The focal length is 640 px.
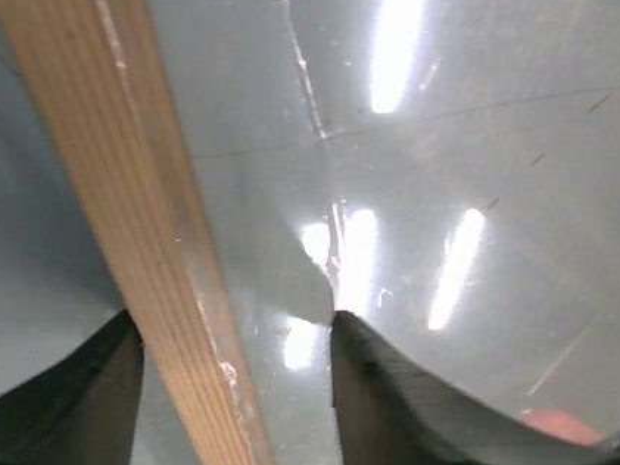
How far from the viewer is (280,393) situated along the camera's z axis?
19.7 centimetres

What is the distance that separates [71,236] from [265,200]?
0.043 m

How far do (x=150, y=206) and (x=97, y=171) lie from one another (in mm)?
13

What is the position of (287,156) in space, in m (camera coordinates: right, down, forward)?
(-0.005, -0.016, 0.137)

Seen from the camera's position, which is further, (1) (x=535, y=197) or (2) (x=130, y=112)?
(1) (x=535, y=197)

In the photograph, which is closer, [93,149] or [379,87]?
[93,149]

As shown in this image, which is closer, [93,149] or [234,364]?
[93,149]

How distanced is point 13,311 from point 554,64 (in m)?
0.133

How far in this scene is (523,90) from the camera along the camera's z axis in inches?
5.89

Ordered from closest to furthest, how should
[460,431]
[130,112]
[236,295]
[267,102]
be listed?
[460,431] → [130,112] → [267,102] → [236,295]

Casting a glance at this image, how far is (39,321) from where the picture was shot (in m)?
0.141

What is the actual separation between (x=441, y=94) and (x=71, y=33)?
0.264 ft

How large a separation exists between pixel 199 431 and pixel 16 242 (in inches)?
2.81

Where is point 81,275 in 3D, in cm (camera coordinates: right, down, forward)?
(-5.1, 1.0, 13.7)

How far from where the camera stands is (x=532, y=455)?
0.067m

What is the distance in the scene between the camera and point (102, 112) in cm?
10.2

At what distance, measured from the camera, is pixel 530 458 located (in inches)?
2.56

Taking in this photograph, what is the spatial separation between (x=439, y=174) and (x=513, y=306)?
0.075m

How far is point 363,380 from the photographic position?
0.345 ft

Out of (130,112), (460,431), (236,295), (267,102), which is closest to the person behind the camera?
(460,431)

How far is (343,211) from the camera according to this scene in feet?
0.505

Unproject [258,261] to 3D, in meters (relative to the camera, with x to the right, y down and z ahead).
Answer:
(-0.013, 0.007, 0.154)

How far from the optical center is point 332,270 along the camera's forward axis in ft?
0.547
